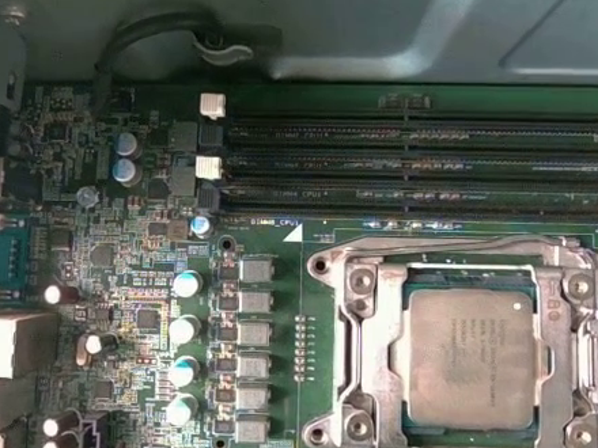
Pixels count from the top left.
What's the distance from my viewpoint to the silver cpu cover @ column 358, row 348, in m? It's roughly 0.174 m from the lens.
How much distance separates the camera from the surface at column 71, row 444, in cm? Around 16.7 cm.
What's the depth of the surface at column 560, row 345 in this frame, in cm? I'd estimate 17.2 cm.
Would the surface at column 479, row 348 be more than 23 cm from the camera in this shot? no
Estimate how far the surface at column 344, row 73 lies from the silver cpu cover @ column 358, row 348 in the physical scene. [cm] Close to 9.3 cm.
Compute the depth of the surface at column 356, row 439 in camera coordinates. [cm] Around 17.1 cm.
